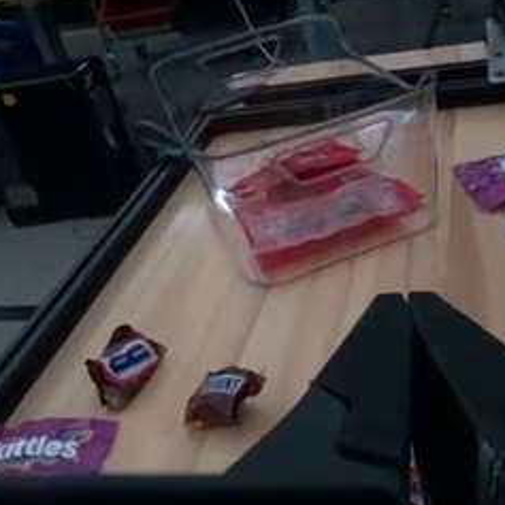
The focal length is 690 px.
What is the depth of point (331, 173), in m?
0.468
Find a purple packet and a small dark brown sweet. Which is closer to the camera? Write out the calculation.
Purple packet: pixel (501, 177), depth ≈ 51.5 cm
Small dark brown sweet: pixel (231, 384), depth ≈ 35.2 cm
Depths: 35.2 < 51.5
Closer: small dark brown sweet
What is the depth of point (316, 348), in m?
0.400
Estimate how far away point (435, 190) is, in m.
0.502
